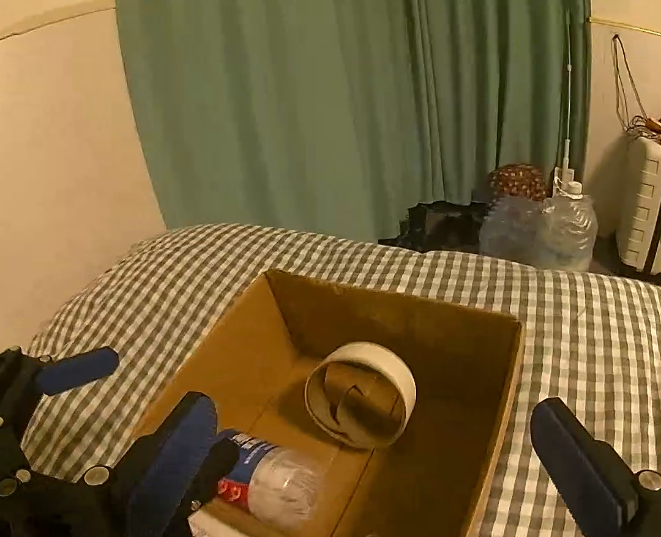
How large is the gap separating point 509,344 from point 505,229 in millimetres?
1440

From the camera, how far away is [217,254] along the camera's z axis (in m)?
0.550

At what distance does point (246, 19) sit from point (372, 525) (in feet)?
3.532

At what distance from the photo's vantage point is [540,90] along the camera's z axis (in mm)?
1605

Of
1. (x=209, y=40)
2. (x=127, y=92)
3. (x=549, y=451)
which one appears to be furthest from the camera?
(x=209, y=40)

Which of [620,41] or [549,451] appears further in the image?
[620,41]

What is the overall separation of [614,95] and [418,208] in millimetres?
1271

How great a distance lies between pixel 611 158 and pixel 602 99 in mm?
309

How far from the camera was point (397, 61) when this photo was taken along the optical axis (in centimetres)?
163.9

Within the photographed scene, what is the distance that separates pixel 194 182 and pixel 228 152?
0.145 m

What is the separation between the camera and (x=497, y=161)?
1.928 metres

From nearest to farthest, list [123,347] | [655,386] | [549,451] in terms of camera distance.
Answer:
1. [549,451]
2. [655,386]
3. [123,347]

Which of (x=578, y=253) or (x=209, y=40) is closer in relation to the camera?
(x=209, y=40)

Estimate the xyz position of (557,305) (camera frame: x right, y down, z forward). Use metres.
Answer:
(0.237, 0.037, 0.344)

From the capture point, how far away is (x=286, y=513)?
22.9 cm

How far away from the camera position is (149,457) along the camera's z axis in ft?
0.237

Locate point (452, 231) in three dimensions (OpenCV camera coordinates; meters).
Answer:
(0.623, -0.195, 1.868)

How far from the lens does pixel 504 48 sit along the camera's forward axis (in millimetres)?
1577

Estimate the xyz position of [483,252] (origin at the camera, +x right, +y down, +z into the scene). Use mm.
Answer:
(700, -80, 1637)

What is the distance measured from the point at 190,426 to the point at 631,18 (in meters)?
2.138

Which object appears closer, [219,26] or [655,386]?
[655,386]

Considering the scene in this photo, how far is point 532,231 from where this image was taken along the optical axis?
1.421m

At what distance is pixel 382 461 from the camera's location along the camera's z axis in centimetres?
27.7
